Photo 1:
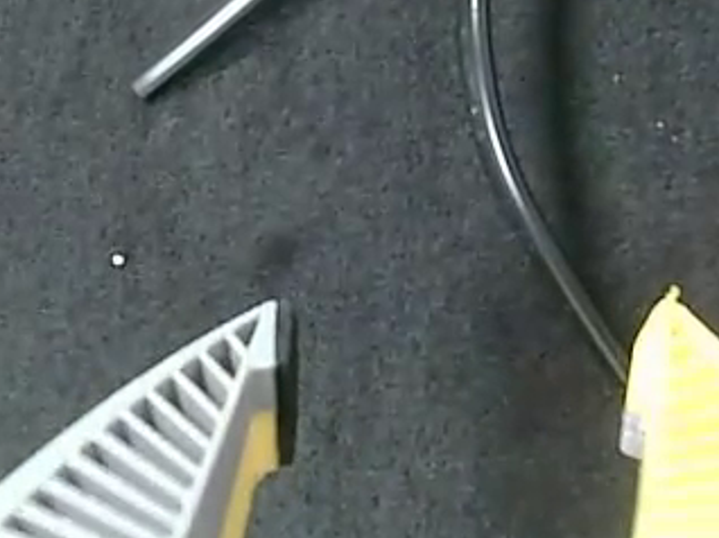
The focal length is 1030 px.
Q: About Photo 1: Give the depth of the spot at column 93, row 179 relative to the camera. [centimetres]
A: The spot at column 93, row 179 sits about 17.7 centimetres away.
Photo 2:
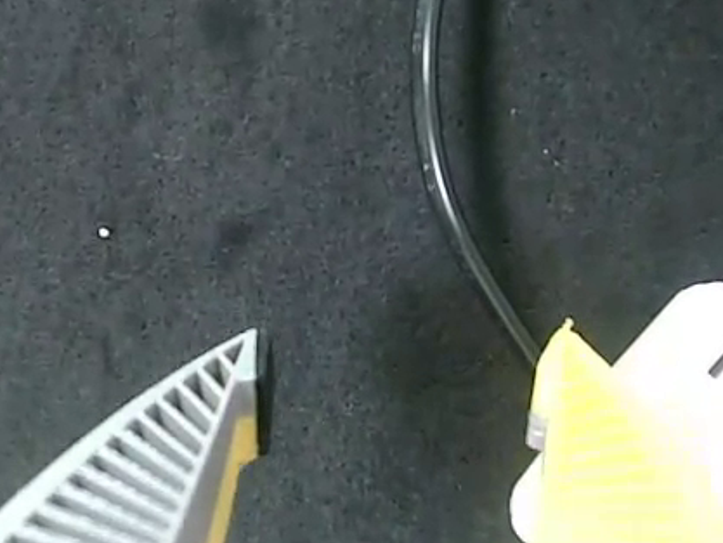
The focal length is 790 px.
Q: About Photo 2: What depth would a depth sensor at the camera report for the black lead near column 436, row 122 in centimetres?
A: Roughly 14.8 centimetres.
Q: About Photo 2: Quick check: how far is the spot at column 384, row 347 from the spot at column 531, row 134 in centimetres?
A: Somewhere around 4.8 centimetres.
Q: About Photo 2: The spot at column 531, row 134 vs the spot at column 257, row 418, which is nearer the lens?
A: The nearer one is the spot at column 257, row 418.
